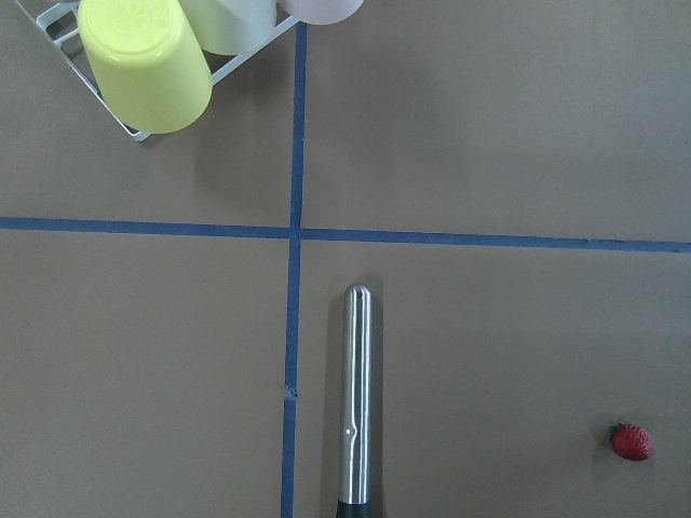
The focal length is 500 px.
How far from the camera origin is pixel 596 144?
0.47 meters

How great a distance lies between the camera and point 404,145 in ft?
1.47

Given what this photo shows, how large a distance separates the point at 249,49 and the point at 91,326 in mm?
253

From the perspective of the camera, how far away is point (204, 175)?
0.43 m

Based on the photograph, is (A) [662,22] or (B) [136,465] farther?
(A) [662,22]

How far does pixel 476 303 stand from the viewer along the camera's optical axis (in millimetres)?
442

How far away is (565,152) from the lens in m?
0.46

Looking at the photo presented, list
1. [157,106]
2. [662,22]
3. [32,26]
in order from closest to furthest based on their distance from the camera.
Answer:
[157,106]
[32,26]
[662,22]

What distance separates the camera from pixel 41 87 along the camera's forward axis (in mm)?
423

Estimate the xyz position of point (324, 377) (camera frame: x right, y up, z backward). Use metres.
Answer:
(-0.018, -0.097, -0.423)

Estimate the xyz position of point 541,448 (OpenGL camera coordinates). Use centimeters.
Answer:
(16.9, -16.2, -43.5)

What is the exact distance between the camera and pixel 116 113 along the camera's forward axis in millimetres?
344

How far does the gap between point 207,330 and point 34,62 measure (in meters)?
0.27

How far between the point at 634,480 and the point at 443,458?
0.17m

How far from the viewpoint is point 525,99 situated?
46.5 cm

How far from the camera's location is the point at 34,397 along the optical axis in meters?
0.40

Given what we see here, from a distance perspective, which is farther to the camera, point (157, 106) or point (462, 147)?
point (462, 147)

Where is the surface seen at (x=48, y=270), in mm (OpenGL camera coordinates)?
(-243, -7, -409)

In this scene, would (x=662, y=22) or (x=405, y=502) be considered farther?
(x=662, y=22)

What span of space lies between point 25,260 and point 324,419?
0.910 ft

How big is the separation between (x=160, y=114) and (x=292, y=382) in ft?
0.76

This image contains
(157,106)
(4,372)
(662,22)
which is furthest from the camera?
(662,22)

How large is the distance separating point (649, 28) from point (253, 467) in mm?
547
